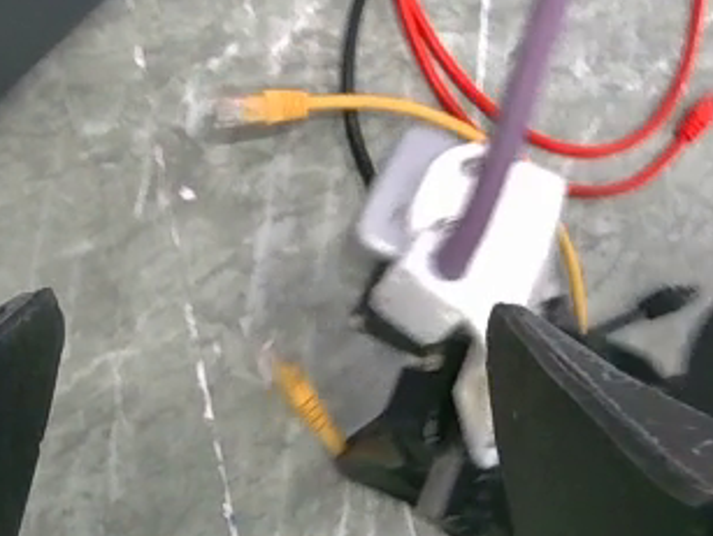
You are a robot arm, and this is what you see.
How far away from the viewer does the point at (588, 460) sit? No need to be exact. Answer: Around 10 cm.
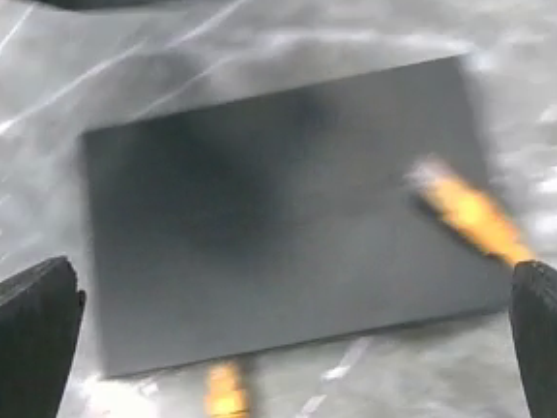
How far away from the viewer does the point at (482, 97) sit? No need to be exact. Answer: Around 32 cm.
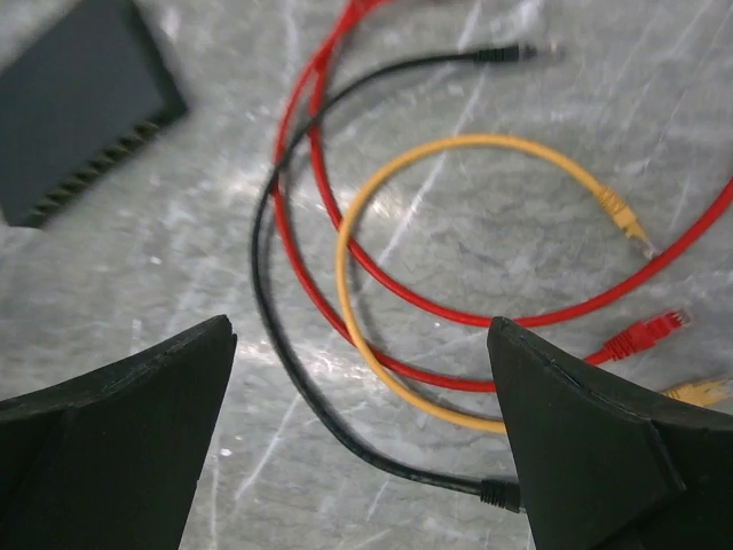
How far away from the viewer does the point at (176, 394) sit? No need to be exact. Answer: Around 11 cm.
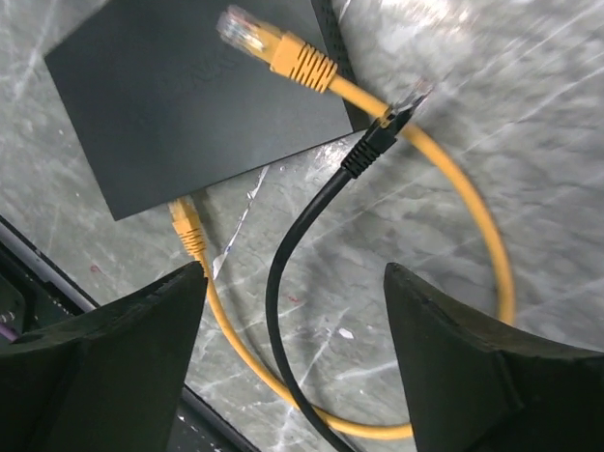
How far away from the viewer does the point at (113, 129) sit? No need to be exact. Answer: Around 20 cm.
